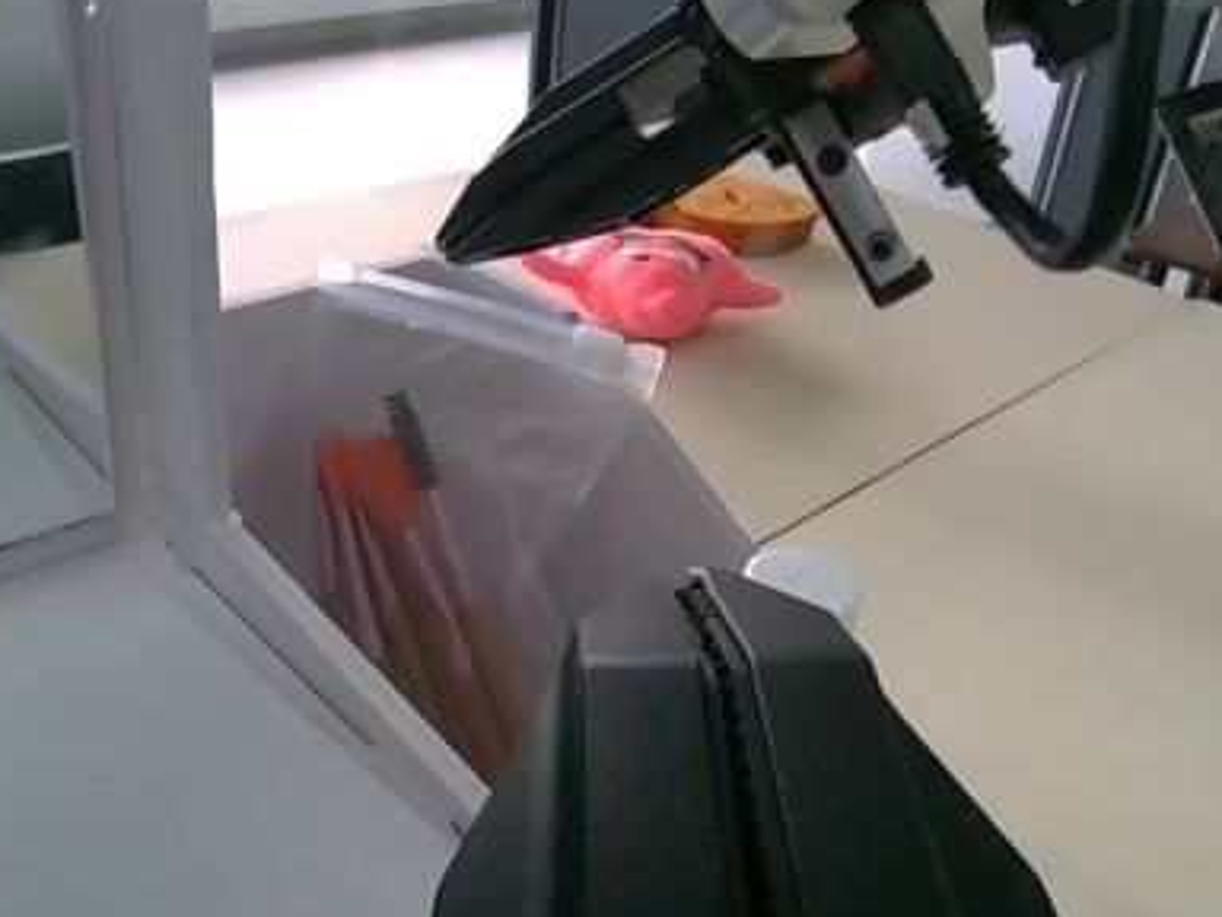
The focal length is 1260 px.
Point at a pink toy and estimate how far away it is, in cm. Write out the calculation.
Location: (653, 284)
Opposite edges: (558, 284), (768, 284)
Size in the image = 768 - 558 = 210 px
Actual size: about 10.3 cm
Depth = focal length * actual size / size in the image = 1260 * 10.3 / 210 = 61.8 cm
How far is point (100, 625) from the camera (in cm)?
20.7
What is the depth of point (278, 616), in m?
0.21
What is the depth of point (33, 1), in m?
0.17
